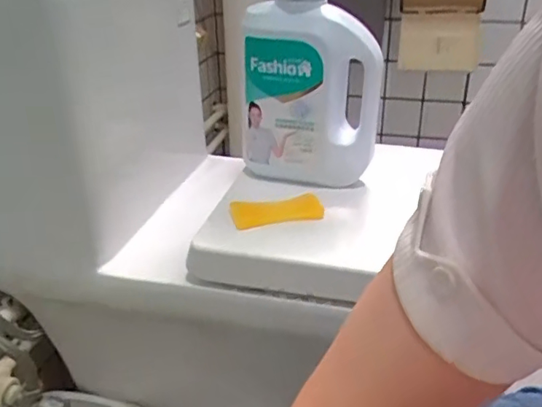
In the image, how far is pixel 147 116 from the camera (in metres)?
1.044

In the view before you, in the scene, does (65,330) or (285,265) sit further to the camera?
(65,330)

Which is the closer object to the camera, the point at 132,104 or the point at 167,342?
the point at 167,342

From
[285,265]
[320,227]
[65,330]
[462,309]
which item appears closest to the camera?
[462,309]

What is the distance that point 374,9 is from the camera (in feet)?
4.137

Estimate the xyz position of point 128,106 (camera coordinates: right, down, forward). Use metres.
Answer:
(-0.246, -0.167, 0.963)

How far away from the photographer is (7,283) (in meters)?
0.680

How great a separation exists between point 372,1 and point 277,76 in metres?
0.693

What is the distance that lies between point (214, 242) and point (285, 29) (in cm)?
25.0

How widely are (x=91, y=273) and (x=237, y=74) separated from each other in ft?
2.708

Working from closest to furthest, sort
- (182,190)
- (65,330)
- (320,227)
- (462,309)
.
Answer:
(462,309) < (320,227) < (65,330) < (182,190)

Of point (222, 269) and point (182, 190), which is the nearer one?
point (222, 269)

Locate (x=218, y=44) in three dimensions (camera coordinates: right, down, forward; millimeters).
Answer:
(-141, -427, 1495)

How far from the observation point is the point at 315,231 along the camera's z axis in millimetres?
637

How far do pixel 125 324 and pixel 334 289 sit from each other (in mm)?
286

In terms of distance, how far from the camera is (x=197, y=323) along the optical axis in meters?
0.662

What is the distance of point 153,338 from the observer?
703 mm

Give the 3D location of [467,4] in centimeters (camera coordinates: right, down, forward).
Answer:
(44.0, -44.6, 124.4)

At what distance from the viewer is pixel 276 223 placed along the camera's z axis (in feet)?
2.086

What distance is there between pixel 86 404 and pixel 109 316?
172 mm

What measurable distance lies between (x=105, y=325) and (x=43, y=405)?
12.0 cm

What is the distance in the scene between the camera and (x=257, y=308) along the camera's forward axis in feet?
2.010

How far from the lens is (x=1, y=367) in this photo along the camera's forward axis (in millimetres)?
720
